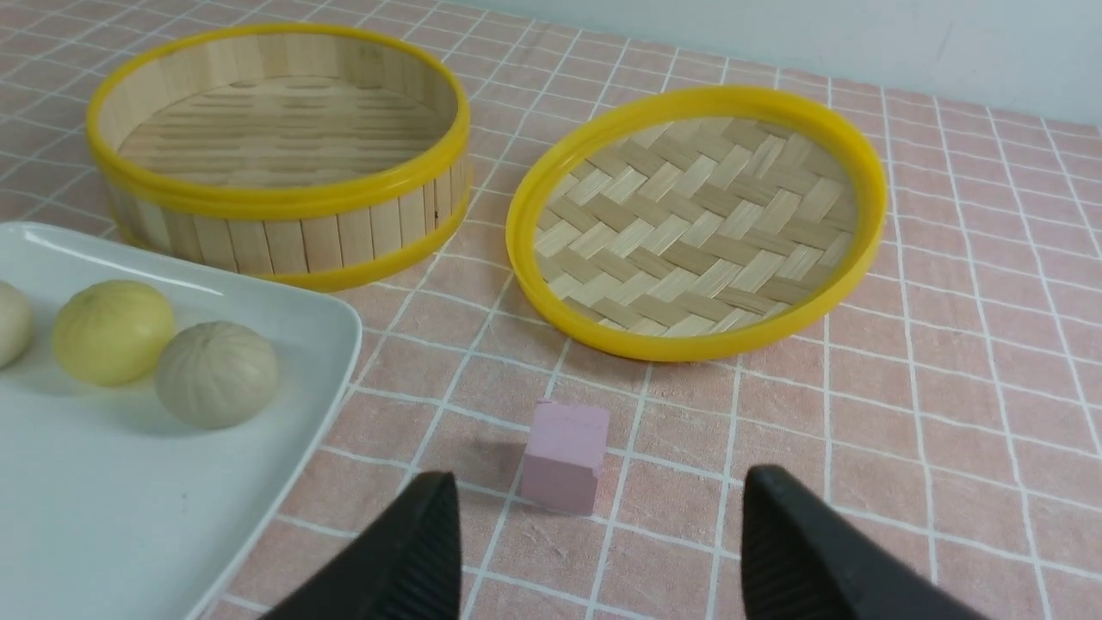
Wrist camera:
Measured in real life, the narrower of the pink cube at (568,437) and the shallow woven lid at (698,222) is the pink cube.
Vertical direction in the photo, the shallow woven lid to the pink cube at (568,437): down.
Carrying the shallow woven lid to the basket at (277,130) means a horizontal move to the left in the frame.
Looking at the image, the pink cube at (568,437) is positioned relative to the basket at (277,130) in this vertical direction: down.
The horizontal direction the basket at (277,130) must move in the image to reach the pink cube at (568,437) is right.
versus the basket at (277,130), the pink cube at (568,437) in camera depth: closer
